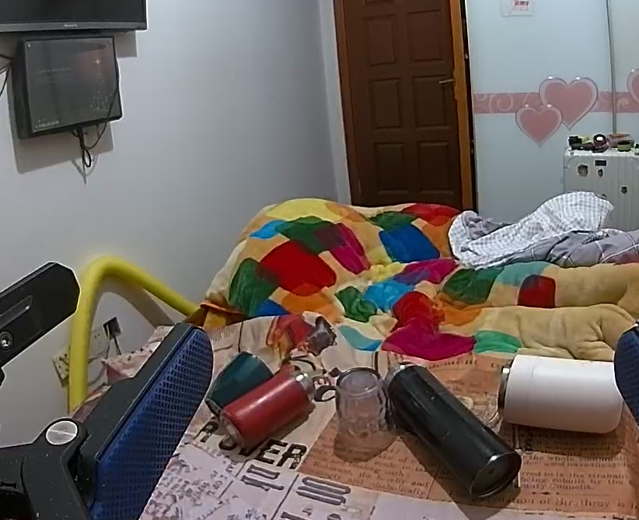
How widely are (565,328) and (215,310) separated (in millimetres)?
814

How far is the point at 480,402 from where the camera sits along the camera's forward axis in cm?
57.4

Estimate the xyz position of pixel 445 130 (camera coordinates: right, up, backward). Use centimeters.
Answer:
(78.3, 80.9, -286.2)

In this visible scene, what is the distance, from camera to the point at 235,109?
2.25 m

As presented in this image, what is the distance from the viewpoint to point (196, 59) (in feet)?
6.35

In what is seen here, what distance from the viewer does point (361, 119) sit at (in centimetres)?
309.6

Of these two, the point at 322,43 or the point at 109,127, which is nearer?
the point at 109,127

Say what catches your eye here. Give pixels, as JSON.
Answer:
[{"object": "inverted clear cup", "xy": [363, 401]}]

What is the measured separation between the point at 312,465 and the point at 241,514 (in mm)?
105

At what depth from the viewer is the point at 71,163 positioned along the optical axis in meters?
1.43

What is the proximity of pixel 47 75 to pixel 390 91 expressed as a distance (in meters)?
2.22

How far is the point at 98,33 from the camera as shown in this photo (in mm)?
1389

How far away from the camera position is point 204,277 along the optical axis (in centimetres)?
211.9

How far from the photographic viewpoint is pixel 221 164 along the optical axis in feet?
7.15

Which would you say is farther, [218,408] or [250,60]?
[250,60]

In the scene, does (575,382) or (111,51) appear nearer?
(575,382)

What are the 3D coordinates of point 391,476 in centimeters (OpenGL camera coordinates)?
(7.0, -24.2, -49.6)

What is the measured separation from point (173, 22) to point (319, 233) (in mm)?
1229
